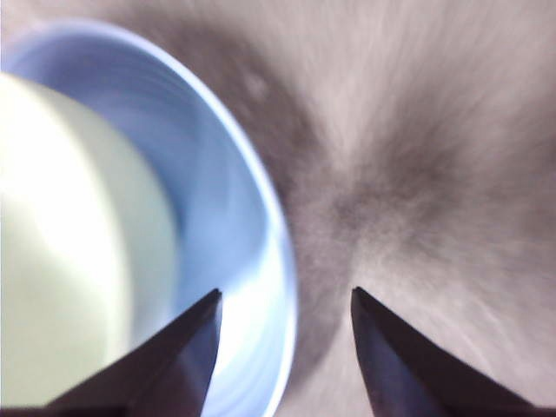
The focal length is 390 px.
<question>Report the point-to-point distance between the blue plate at [234, 217] and point [197, 155]. Use a full sentence.</question>
<answer>The straight-line distance between the blue plate at [234, 217] and point [197, 155] is 30mm.</answer>
<question>Depth to point [197, 155], please. Use a full sentence.</question>
<answer>The scene depth at point [197, 155] is 157mm.</answer>
<question>i need the depth for the pale blurred mass at [69, 261]
Use a full sentence.</question>
<answer>In camera coordinates, the pale blurred mass at [69, 261] has a depth of 142mm.</answer>
